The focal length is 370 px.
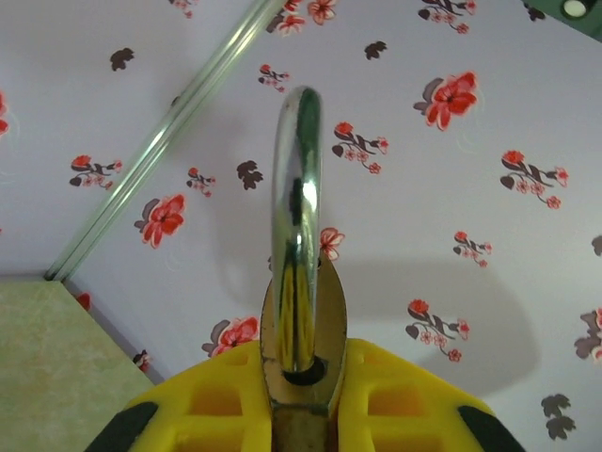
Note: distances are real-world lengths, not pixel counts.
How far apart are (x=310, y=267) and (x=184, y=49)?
2.296 feet

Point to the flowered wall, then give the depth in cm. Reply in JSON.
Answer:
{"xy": [489, 264], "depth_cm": 61.0}

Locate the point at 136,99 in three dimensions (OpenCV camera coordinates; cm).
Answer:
(-28.5, -21.9, 63.8)

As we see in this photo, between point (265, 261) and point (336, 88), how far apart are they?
34.8 centimetres

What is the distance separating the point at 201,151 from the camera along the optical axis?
72.8 centimetres

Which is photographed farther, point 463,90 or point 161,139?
point 161,139

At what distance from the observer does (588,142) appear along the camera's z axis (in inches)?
23.70

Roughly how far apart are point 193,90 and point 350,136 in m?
0.32

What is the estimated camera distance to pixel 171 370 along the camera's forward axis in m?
0.69

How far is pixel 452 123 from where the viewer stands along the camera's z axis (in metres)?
0.65

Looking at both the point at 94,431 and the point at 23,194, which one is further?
the point at 23,194

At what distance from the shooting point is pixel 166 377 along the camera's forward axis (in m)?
0.69

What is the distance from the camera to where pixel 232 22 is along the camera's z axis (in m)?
0.70

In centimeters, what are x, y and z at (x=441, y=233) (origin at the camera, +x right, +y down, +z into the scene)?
(24.0, 1.3, 63.0)

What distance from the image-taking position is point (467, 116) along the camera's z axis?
0.64 meters

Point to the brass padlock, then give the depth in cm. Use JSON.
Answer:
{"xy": [300, 282], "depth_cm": 6.8}

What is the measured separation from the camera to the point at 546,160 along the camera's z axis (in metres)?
0.61

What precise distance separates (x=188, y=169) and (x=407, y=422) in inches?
28.48

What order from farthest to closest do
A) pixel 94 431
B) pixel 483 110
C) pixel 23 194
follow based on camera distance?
pixel 483 110 → pixel 23 194 → pixel 94 431
